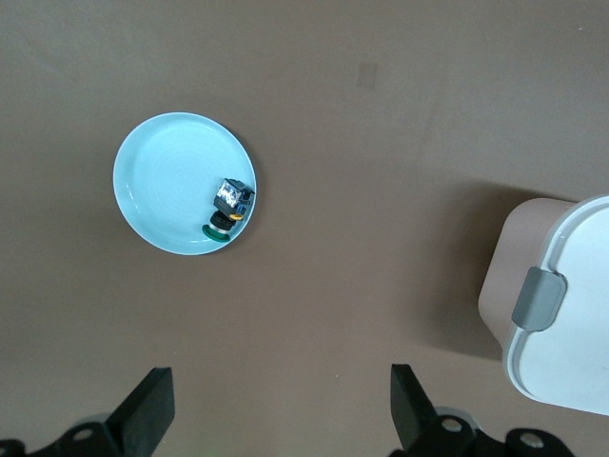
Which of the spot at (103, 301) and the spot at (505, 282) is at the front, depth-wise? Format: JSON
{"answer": "spot at (505, 282)"}
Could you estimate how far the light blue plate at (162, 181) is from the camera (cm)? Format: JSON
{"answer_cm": 49.0}
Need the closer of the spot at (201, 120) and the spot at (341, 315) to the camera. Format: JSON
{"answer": "spot at (201, 120)"}
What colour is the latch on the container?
The latch is grey.
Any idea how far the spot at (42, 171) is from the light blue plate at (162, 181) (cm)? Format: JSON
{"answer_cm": 16.2}
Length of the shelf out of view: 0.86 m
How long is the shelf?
The shelf is 0.86 m long.
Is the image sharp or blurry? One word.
Sharp
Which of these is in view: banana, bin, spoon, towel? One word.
Bin
